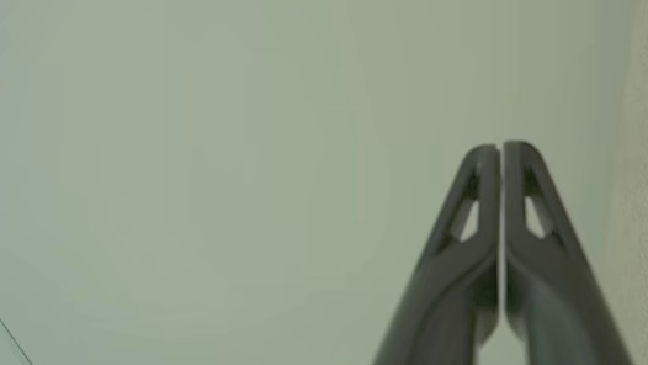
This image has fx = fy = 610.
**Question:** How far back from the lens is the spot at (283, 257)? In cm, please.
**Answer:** Roughly 96.7 cm.

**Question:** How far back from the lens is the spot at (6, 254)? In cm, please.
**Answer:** Roughly 100.3 cm.

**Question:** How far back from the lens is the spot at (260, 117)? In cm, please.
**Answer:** Roughly 81.9 cm.

